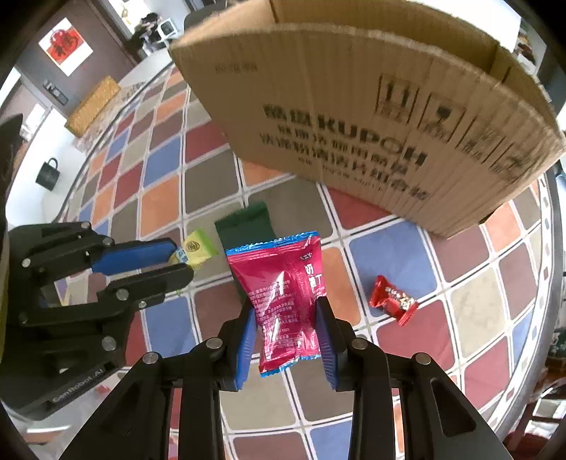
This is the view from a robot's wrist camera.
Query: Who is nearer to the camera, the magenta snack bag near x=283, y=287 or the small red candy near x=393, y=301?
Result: the magenta snack bag
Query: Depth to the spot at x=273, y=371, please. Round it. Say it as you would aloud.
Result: eleven centimetres
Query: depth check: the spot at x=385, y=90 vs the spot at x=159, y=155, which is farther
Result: the spot at x=159, y=155
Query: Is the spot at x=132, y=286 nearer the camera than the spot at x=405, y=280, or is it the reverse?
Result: the spot at x=132, y=286
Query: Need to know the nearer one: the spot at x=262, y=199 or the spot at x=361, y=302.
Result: the spot at x=361, y=302
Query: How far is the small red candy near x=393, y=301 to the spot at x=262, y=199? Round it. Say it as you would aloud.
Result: fifteen centimetres
